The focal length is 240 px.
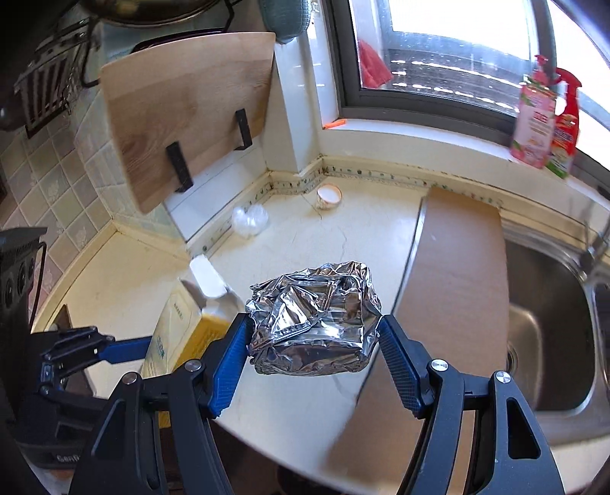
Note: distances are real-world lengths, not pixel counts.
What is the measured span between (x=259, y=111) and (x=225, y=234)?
0.838 ft

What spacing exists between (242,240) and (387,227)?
0.255 meters

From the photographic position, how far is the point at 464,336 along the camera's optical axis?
0.233 meters

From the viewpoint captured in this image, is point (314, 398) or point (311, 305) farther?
point (314, 398)

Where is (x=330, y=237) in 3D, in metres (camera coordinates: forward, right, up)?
(0.387, 0.033, 0.035)

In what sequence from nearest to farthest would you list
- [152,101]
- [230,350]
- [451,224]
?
[230,350] → [152,101] → [451,224]

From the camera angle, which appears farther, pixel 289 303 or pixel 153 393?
pixel 289 303

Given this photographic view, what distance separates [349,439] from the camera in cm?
18.3

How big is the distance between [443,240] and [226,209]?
39.5cm

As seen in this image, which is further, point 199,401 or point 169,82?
point 169,82

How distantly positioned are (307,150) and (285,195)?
0.384 feet

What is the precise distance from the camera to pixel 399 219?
0.393m

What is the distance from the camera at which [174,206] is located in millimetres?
354

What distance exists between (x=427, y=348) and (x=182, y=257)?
1.402 feet

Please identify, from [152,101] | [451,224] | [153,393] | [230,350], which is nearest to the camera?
[153,393]

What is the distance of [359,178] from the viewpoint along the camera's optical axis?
510 millimetres

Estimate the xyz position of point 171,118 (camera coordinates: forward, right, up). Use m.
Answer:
(0.251, -0.193, 0.197)

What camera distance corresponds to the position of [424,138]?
41.5cm

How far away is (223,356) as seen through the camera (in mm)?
82

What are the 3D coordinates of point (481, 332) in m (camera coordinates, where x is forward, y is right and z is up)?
(0.230, 0.212, -0.092)

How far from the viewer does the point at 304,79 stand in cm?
40.3

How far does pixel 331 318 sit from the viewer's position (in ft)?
0.368

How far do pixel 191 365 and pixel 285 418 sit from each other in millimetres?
188
